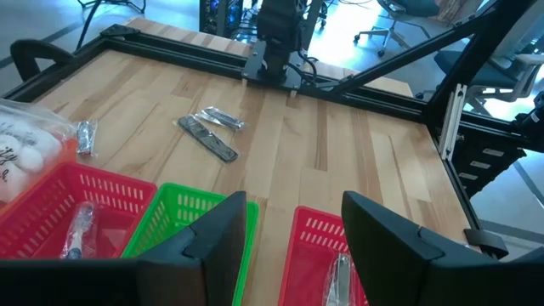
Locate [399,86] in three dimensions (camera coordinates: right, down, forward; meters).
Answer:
(0.329, -0.181, 0.715)

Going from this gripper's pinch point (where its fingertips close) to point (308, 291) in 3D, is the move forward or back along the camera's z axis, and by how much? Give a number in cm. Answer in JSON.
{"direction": "forward", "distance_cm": 20.2}

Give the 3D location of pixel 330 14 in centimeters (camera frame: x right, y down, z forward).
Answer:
(74.8, -186.5, 362.5)

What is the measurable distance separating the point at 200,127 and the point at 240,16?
2288 mm

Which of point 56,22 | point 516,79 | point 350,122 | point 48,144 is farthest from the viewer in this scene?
point 56,22

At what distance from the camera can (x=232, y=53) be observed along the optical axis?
27.09 inches

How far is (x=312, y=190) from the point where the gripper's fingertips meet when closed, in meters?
0.32

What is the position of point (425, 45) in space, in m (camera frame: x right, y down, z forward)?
(0.280, -0.203, 0.503)

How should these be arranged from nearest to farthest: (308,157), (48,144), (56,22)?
(48,144)
(308,157)
(56,22)

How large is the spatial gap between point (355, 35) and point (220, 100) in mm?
3340

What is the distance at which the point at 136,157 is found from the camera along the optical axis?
15.86 inches

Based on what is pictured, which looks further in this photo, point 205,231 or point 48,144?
point 48,144

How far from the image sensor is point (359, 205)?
0.09m

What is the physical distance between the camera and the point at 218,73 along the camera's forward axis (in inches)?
23.65

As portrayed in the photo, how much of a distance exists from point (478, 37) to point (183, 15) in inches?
117.14

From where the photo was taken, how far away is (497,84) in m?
2.04

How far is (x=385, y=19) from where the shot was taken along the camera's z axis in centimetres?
356.2

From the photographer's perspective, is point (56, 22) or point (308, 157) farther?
point (56, 22)

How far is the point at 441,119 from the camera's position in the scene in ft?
1.92

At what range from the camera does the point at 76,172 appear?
0.31m

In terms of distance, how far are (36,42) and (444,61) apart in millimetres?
2600

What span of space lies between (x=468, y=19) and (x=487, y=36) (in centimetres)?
4.6

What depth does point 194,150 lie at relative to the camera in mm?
433

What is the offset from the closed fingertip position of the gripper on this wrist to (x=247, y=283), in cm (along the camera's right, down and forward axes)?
(-3.9, 12.4, 19.8)

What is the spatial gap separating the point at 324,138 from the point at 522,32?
2.73 metres

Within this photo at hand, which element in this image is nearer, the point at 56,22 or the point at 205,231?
the point at 205,231

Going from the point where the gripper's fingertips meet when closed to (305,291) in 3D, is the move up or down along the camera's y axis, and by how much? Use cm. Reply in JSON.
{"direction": "down", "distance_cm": 13.5}
